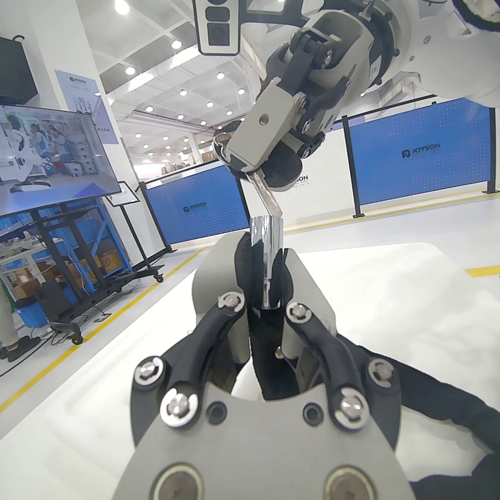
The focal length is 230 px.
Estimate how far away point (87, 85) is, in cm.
267.0
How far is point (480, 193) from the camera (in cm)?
253.7
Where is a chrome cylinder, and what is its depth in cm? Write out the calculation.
Location: (266, 229)
Edge pixels: (266, 215), (266, 309)
Size in the image = 309 - 215 = 94 px
Physical size: about 5.0 cm
Distance = focal length * physical size / size in the image = 230 * 5.0 / 94 = 12.2 cm
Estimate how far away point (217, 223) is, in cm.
347.2
